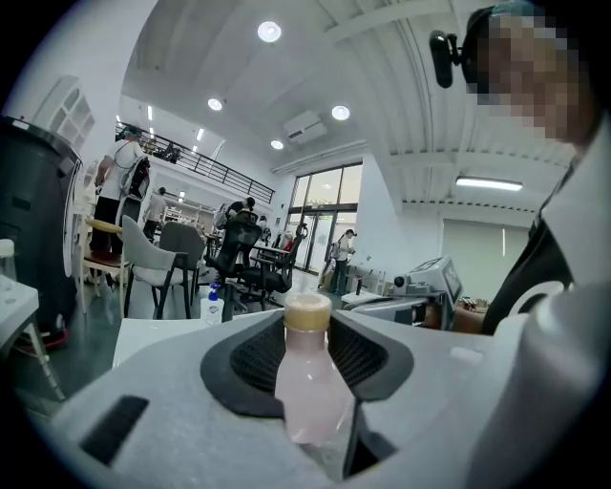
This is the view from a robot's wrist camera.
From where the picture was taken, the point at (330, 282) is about 381.1 centimetres away.
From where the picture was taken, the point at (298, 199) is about 667.3 centimetres away.
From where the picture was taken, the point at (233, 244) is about 159.4 centimetres away.
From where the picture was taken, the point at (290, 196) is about 679.6 centimetres away.
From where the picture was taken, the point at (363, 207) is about 421.1 centimetres away.
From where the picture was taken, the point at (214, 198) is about 529.5 centimetres away.
